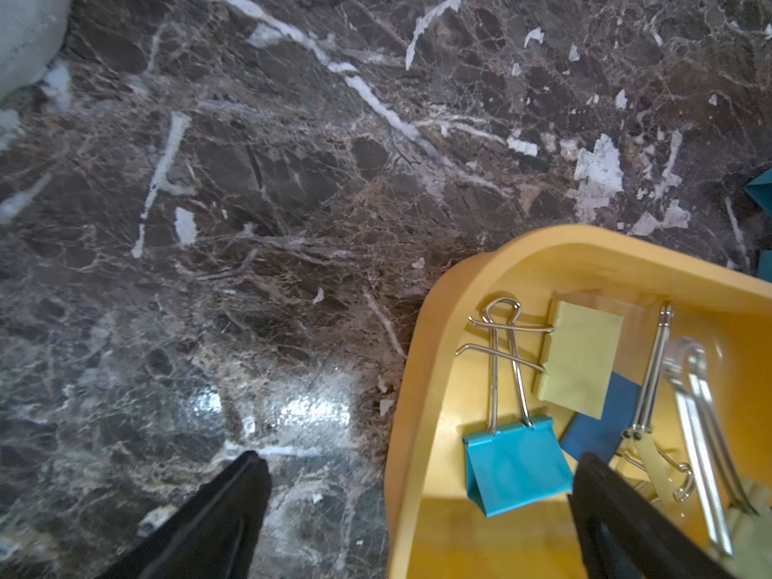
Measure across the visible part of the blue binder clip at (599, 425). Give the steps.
Real size ≈ 4.5 cm
Edges: (584, 452), (628, 379)
Size in the image = √((628 − 584)² + (452 − 379)²) = 85 px
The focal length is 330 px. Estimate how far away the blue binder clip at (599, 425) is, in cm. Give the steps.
Depth = focal length × real size / size in the image = 330 × 4.5 / 85 = 17.5 cm
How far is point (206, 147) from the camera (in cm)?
13.3
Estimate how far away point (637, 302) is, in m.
0.196
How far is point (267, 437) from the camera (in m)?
0.148
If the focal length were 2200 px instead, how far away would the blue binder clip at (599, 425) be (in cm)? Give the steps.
Depth = focal length × real size / size in the image = 2200 × 4.5 / 85 = 116.5 cm
